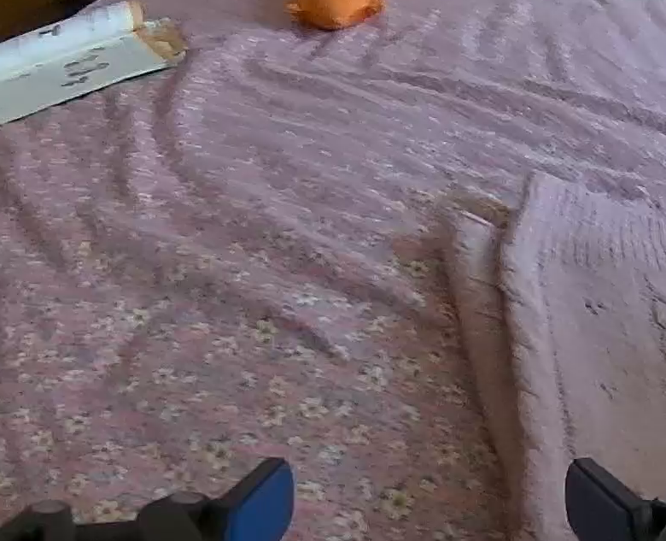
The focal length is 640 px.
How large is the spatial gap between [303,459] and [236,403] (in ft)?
0.132

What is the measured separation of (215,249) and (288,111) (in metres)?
0.183

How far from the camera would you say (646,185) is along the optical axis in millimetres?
371

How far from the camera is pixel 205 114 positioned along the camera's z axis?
0.485 m

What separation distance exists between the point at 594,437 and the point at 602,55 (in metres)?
0.495

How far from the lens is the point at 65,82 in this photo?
0.577 metres

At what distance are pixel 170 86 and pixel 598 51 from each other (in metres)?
0.420

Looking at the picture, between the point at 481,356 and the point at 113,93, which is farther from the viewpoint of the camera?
the point at 113,93

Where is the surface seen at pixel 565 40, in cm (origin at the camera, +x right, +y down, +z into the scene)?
(23.9, -24.9, 61.4)

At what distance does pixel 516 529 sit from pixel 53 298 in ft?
0.833

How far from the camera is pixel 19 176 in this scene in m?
0.418

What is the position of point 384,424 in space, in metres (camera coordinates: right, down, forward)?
(0.019, 0.059, 0.239)

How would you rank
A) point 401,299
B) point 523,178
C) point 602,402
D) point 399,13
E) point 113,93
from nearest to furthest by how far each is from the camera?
point 602,402 < point 401,299 < point 523,178 < point 113,93 < point 399,13

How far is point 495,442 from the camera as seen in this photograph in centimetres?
22.7

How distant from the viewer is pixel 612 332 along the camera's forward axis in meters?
0.250

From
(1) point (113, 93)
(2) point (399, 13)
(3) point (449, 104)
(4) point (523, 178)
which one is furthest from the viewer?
(2) point (399, 13)

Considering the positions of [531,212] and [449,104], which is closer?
[531,212]

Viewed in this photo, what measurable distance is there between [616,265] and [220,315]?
190 millimetres

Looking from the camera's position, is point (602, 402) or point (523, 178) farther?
point (523, 178)

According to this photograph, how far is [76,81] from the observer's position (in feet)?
1.876

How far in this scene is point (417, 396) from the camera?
251 mm

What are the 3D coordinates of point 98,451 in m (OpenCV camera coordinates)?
(-0.096, 0.070, 0.237)

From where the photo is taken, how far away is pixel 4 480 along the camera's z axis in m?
0.227
